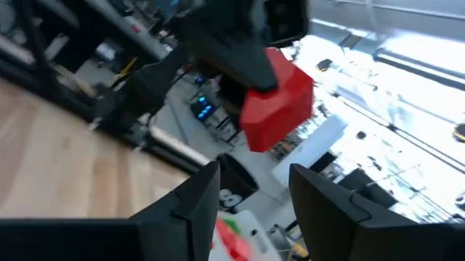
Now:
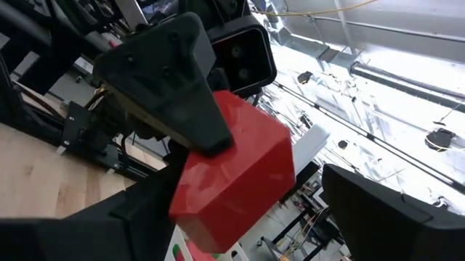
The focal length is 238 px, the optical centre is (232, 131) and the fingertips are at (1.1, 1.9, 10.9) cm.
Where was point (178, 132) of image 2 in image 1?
[241, 75]
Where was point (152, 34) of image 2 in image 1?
out of view
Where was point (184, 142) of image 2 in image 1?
[245, 82]
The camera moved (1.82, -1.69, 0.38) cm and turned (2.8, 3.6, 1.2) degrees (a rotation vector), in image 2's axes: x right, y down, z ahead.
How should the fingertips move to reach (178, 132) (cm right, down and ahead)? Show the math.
Match in image 1: (241, 75)
Lens distortion: small
Without the rotation = (241, 75) rotated by (-2.8, -3.6, -1.2) degrees = (225, 87)
Shift in x = 225 - 178 = 47 px
Pixels from centre = 225 - 232 = -7 px
Depth = (focal length * move right - pixels from centre * move ahead) / shift = (238 * 1.82 - (-7) * 0.38) / 47 = (433.16 - (-2.66)) / 47 = 435.82 / 47 = 9.3 cm
Right of the camera = (x - centre x) * depth / focal length = (178 - 232) * 9.3 / 238 = -2.1 cm
Down from the camera = (y - centre y) * depth / focal length = (132 - 131) * 9.3 / 238 = 0.0 cm
From the fingertips = (right, down, depth) - fingertips = (-2.1, 0.0, 9.3) - (1.1, 1.9, 10.9) = (-3.2, -1.9, -1.6) cm
Would closing now pinch that exact spot? no
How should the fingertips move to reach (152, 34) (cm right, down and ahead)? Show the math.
Match in image 1: out of view, so can't triangulate
Depth: about 11.5 cm
Right of the camera = (x - centre x) * depth / focal length = (152 - 232) * 11.5 / 238 = -3.9 cm
Down from the camera = (y - centre y) * depth / focal length = (34 - 131) * 11.5 / 238 = -4.7 cm
From the fingertips = (right, down, depth) - fingertips = (-3.9, -4.7, 11.5) - (1.1, 1.9, 10.9) = (-5.0, -6.6, 0.6) cm
Would closing now pinch that exact spot? no
